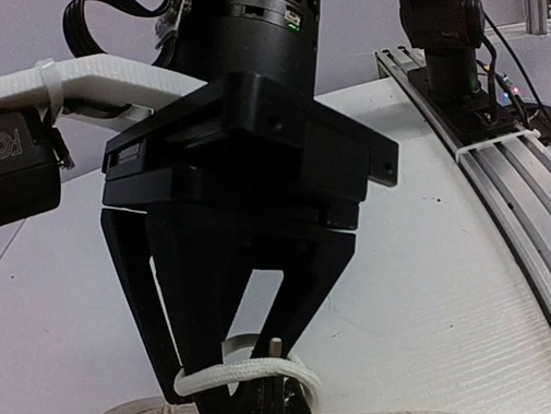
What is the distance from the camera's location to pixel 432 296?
247 millimetres

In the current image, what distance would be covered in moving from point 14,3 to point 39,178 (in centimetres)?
72.3

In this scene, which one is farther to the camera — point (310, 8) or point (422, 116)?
point (422, 116)

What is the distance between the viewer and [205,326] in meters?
0.099

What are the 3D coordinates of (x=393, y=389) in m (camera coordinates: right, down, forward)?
(0.074, 0.115, 0.207)

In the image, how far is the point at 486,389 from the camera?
0.182m

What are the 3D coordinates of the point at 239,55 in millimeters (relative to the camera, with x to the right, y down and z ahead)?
(-11, -48, 110)

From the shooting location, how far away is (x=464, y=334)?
21.5 centimetres

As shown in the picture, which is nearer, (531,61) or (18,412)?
(18,412)

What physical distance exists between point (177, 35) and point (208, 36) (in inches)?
0.54

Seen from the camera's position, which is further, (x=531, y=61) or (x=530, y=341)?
(x=531, y=61)

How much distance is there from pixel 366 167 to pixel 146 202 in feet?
0.200

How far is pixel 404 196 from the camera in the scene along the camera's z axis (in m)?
0.336

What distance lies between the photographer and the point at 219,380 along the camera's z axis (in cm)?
9.5

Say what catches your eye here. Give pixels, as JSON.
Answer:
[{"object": "white lace", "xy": [248, 376]}]

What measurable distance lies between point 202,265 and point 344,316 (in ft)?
0.634

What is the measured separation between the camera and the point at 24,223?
1.990 feet

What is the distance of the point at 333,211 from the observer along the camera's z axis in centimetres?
11.4
